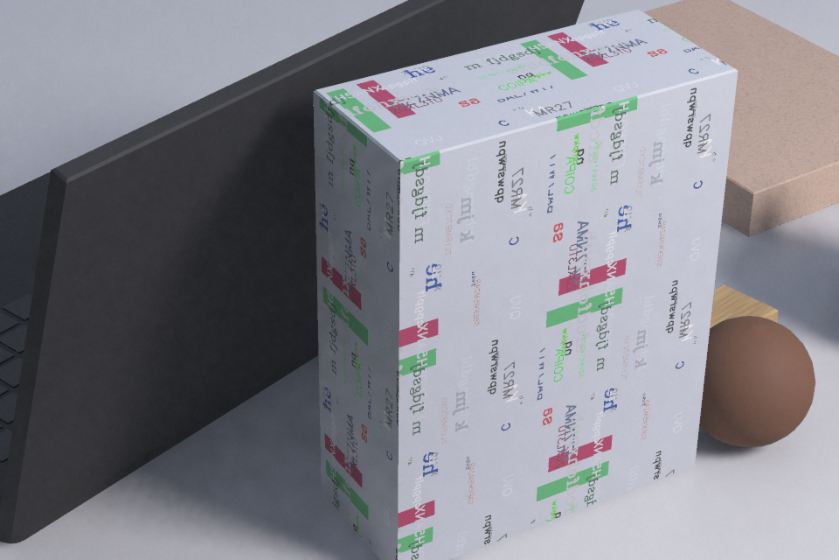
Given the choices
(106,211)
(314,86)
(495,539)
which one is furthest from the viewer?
(495,539)

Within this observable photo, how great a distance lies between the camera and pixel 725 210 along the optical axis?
1.006 m

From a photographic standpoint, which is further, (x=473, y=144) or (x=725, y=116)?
(x=725, y=116)

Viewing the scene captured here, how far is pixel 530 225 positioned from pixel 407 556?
146 mm

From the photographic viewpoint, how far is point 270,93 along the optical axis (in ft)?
2.346

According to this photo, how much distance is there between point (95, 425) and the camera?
2.537ft

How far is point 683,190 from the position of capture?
75.0 centimetres

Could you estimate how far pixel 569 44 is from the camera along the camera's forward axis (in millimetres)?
751

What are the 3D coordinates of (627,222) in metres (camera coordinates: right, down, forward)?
(0.079, -0.022, 0.742)

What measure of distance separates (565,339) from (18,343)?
0.274 metres

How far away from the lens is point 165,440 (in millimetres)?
832

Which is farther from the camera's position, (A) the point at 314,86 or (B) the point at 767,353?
(B) the point at 767,353

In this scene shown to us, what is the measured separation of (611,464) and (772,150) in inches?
11.09

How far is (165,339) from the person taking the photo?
77.3 centimetres

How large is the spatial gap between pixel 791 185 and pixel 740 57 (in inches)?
5.63

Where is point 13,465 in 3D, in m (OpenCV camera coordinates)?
(-0.157, 0.072, 0.752)

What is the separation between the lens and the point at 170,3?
1235 mm
